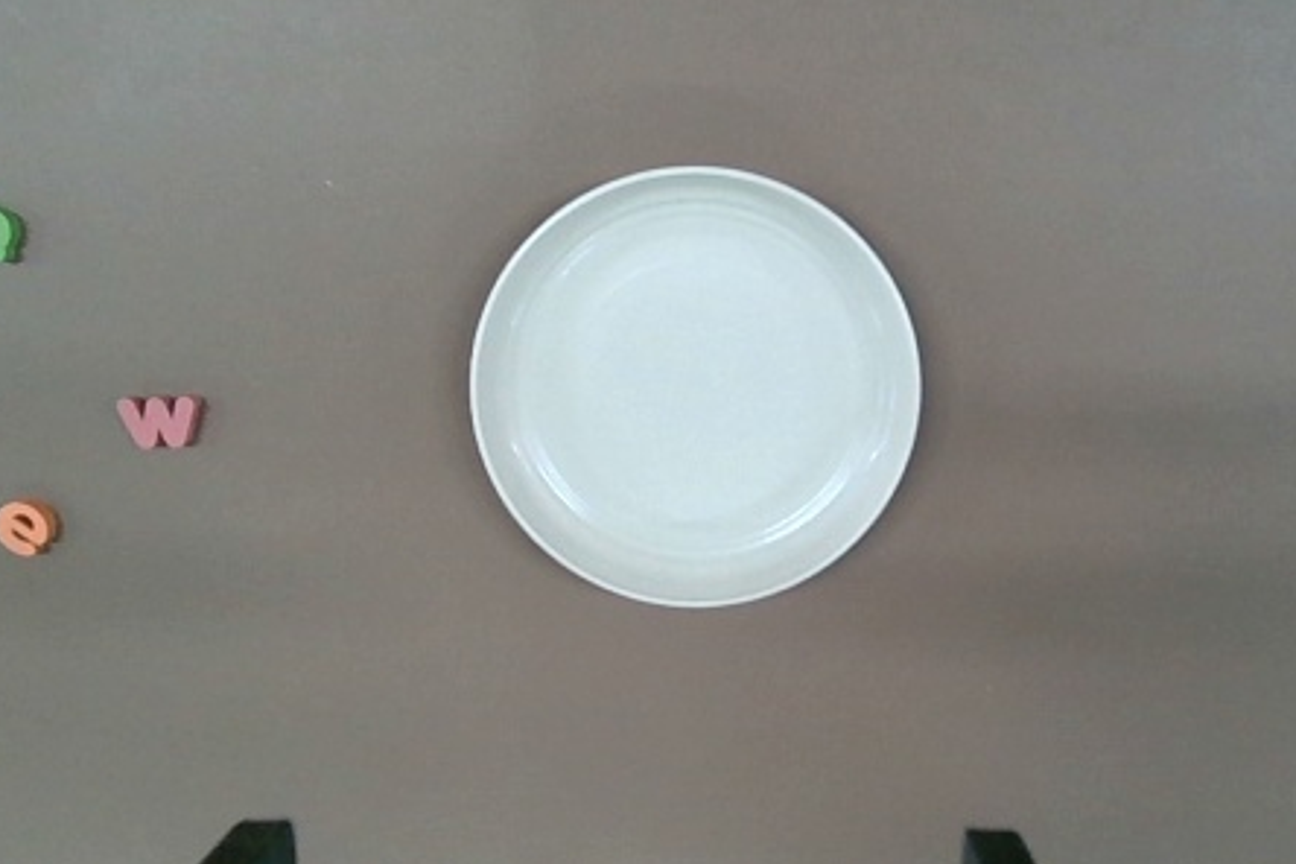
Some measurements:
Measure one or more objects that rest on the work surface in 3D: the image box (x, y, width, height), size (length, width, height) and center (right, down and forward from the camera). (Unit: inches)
white plate: [470, 166, 449, 441], [7.6, 7.6, 0.8], [0.9, -0.7, 20.2] in

